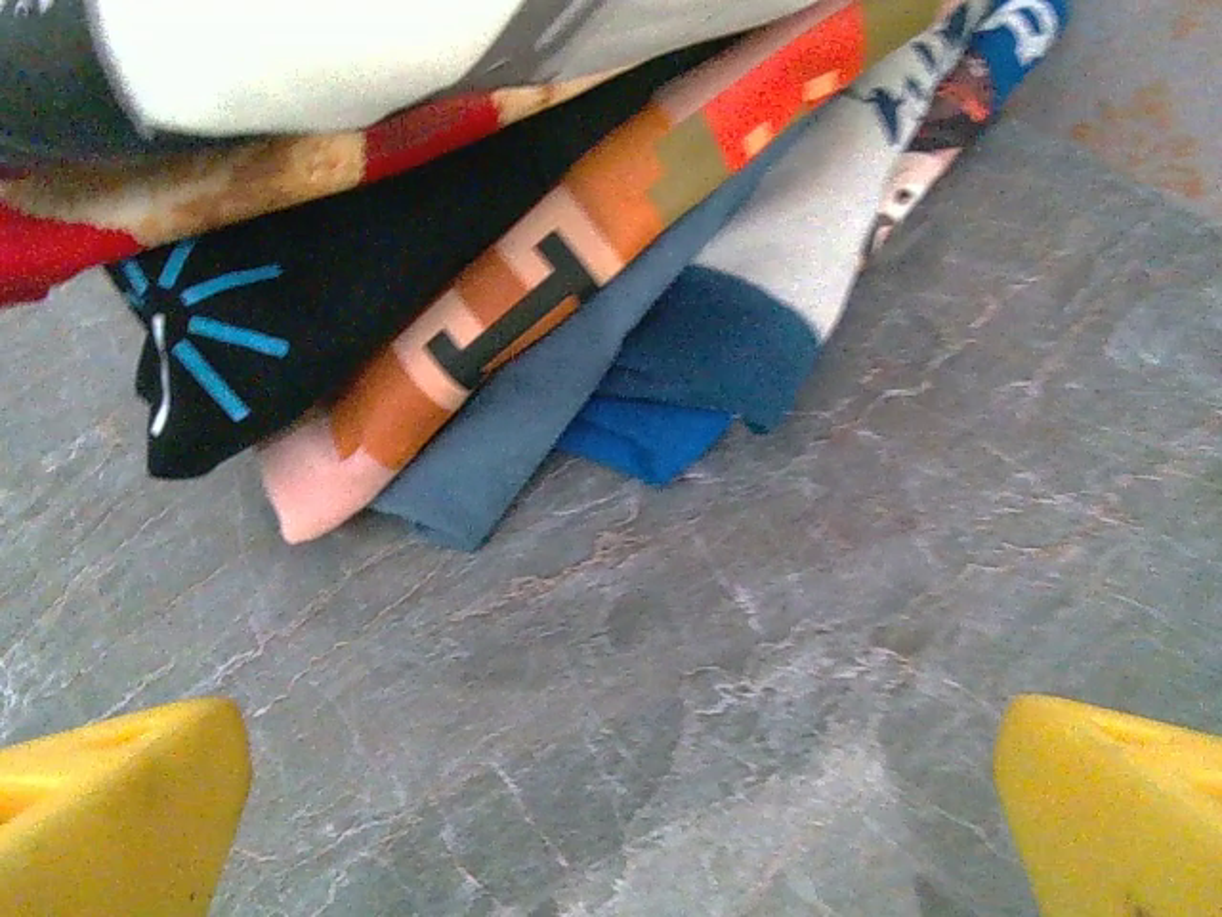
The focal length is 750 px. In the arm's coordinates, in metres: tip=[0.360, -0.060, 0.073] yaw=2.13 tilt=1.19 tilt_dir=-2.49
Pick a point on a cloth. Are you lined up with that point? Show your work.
Cloth: at (264, 310)
Going straight down, the gripper lands at: (694, 850)
Error right in the picture ≈ -0.077 m
Error up in the picture ≈ 0.095 m
Picture right, in the arm's axes = (cos(yaw), sin(yaw)) = (cos(2.13), sin(2.13)) = (-0.531, 0.848)
Picture up, in the arm's axes = (-sin(yaw), cos(yaw)) = (-0.848, -0.531)
Move = error right × picture right + error up × picture up = -0.077 × (-0.531, 0.848) + 0.095 × (-0.848, -0.531) = (-0.040, -0.116) m
New position = tip + move = (0.360, -0.060) + (-0.040, -0.116) = (0.320, -0.176) m
Length of the move = √((-0.040)² + (-0.116)²) = 0.123 m
Lined up (within 0.02 m)? 0.123 ≥ 0.02, so no
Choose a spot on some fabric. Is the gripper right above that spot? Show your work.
Fabric: at (711, 123)
Going straight down, the gripper lands at: (694, 850)
Error right in the picture ≈ 0.024 m
Error up in the picture ≈ 0.131 m
Picture right, in the arm's axes = (cos(yaw), sin(yaw)) = (cos(2.13), sin(2.13)) = (-0.531, 0.848)
Picture up, in the arm's axes = (-sin(yaw), cos(yaw)) = (-0.848, -0.531)
Move = error right × picture right + error up × picture up = 0.024 × (-0.531, 0.848) + 0.131 × (-0.848, -0.531) = (-0.124, -0.049) m
New position = tip + move = (0.360, -0.060) + (-0.124, -0.049) = (0.236, -0.109) m
Length of the move = √((-0.124)² + (-0.049)²) = 0.133 m
Lined up (within 0.02 m)? 0.133 ≥ 0.02, so no
